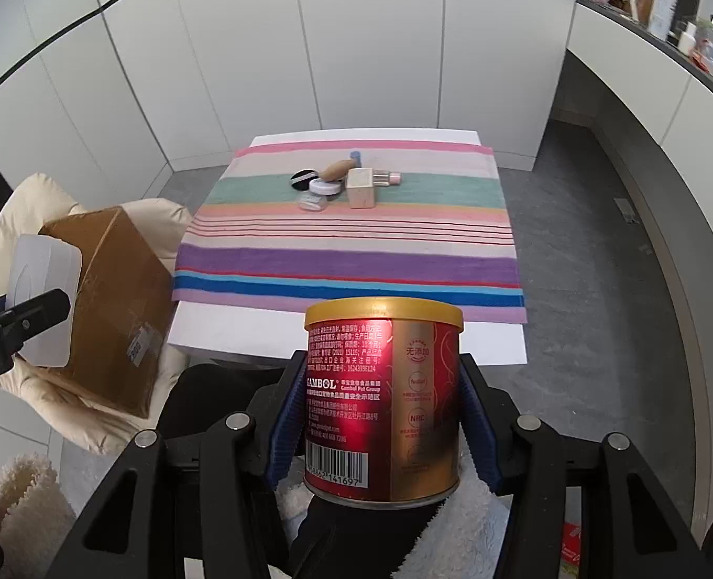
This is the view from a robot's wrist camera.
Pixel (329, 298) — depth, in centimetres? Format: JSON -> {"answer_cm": 47.3}
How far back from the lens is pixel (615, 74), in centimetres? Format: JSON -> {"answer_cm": 47.2}
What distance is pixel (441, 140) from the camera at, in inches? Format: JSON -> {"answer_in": 25.3}
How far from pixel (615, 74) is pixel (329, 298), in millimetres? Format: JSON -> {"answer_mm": 879}
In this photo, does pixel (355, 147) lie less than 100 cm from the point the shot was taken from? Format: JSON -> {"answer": true}
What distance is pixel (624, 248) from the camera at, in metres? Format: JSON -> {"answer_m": 0.957}
